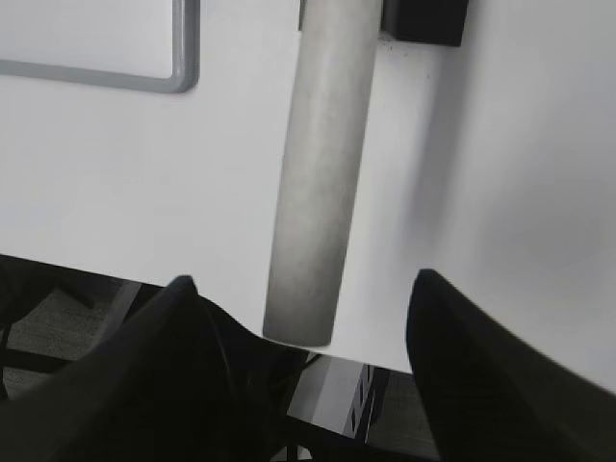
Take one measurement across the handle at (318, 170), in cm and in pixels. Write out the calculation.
Physical span ~ 1.9 cm
Endpoints: (282, 165), (358, 176)
Span in pixels = sqrt((358 - 282)**2 + (176 - 165)**2) = 77 px
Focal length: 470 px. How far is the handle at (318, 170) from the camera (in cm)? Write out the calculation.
Distance = focal length * physical span / span in pixels = 470 * 1.9 / 77 = 11.6 cm
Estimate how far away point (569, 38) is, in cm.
21.7
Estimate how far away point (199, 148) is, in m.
0.273
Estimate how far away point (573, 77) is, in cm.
22.2
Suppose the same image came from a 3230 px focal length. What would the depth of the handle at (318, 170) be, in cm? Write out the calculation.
Distance = focal length * physical span / span in pixels = 3230 * 1.9 / 77 = 79.7 cm
